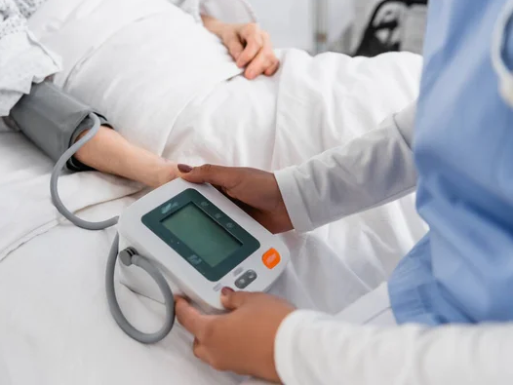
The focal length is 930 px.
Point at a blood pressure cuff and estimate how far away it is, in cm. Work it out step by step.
Location: (53, 121)
Endpoints: (23, 96), (92, 169)
Span in the image = √((92 - 23)² + (169 - 96)²) = 100 px
Actual span ≈ 10.0 cm
Distance = focal length × actual span / span in the image = 930 × 10.0 / 100 = 93.0 cm
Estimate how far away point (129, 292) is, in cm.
76.5
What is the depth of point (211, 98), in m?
0.939
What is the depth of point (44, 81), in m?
0.971
